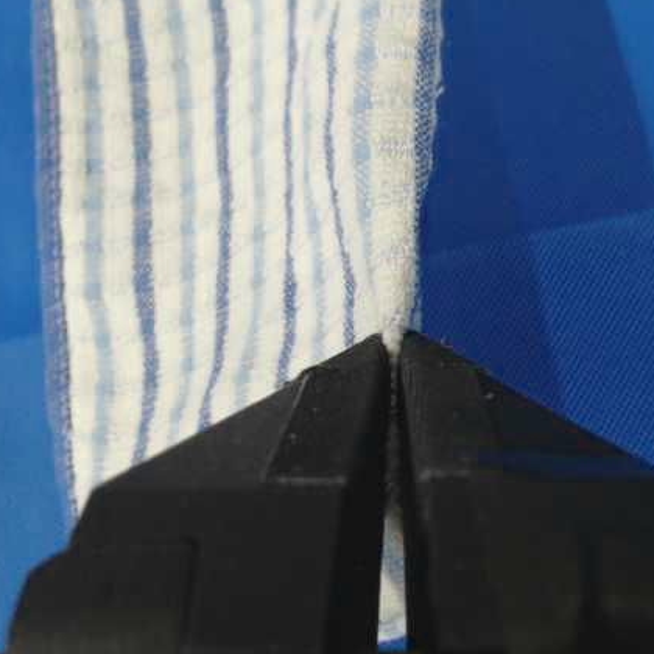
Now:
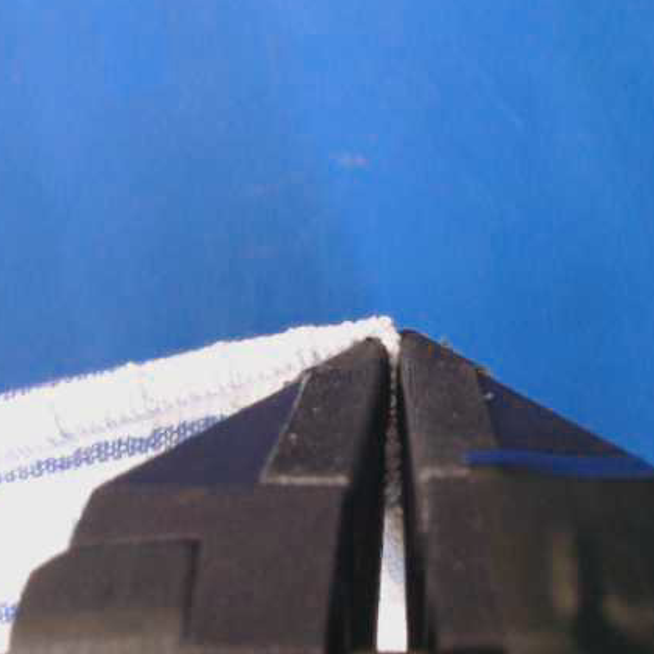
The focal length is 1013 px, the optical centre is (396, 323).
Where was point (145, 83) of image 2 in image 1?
out of view
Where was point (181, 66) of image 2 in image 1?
out of view
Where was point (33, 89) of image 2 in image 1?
out of view
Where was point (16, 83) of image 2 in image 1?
out of view
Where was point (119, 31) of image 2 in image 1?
out of view
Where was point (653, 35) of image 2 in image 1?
out of view
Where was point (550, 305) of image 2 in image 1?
out of view
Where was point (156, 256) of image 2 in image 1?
out of view
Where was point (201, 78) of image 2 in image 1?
out of view
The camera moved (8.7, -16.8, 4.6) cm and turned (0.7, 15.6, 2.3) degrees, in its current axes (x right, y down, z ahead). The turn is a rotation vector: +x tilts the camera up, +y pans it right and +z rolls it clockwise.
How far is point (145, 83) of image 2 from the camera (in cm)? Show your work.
In image 1: out of view, so can't triangulate
Depth by eye ~ 27.9 cm
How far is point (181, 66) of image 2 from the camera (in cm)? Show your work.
In image 1: out of view, so can't triangulate
Depth by eye ~ 28.2 cm
